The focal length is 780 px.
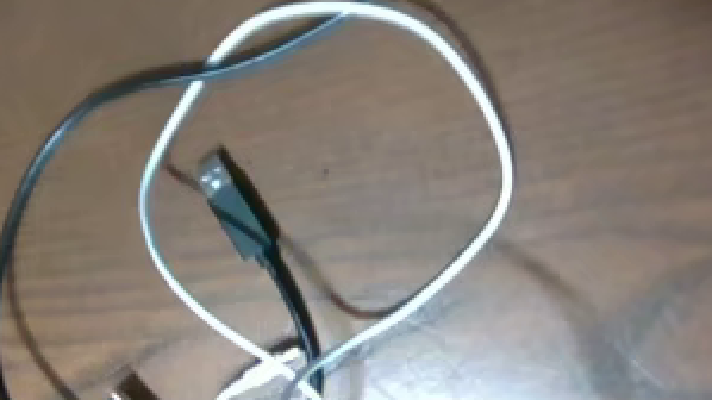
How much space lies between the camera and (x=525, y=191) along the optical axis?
26.4 cm

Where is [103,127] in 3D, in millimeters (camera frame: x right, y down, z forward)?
(-100, -29, 297)

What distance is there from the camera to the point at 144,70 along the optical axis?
0.957ft

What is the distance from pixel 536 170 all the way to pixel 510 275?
36mm

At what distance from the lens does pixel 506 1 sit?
264 mm

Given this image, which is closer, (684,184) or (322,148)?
(684,184)

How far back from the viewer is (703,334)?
0.255 meters

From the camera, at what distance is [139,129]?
11.56 inches

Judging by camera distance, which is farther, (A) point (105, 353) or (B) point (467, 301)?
(A) point (105, 353)

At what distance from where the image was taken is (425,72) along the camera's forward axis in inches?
10.62

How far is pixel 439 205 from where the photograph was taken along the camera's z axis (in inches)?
10.65

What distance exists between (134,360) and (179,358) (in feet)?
0.066

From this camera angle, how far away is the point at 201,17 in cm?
28.6

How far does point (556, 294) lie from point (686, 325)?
0.040m

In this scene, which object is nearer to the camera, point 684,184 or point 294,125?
point 684,184

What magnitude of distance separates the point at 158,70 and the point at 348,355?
129 mm

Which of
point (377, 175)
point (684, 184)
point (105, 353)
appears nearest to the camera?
point (684, 184)

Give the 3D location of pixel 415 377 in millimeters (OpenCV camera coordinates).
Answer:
(20, 63, 275)

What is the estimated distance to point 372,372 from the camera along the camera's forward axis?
10.94 inches

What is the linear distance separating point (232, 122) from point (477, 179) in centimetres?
9.0

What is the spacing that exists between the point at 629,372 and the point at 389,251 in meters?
0.087

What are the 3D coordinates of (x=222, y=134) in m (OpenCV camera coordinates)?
(-0.050, -0.024, 0.286)

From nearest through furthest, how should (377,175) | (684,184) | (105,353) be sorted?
(684,184) → (377,175) → (105,353)
